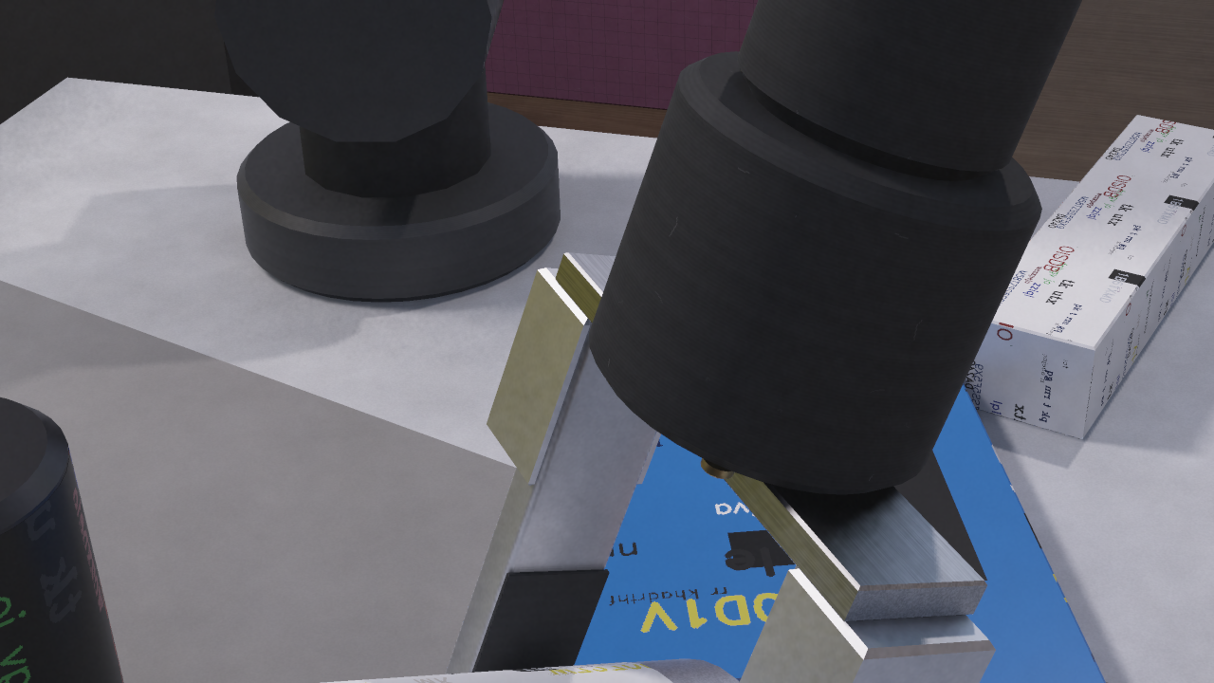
[INFO] the box seen at column 1099, row 279 z distance from camera: 62.9 cm
[INFO] the spot at column 255, row 224 z distance from camera: 71.5 cm
[INFO] the spot at column 390, row 74 z distance from camera: 66.2 cm
[INFO] the spot at column 305, row 101 z distance from camera: 67.0 cm
[INFO] the spot at column 469, row 617 z distance from camera: 32.0 cm
[INFO] the spot at column 438, row 359 z distance from camera: 66.8 cm
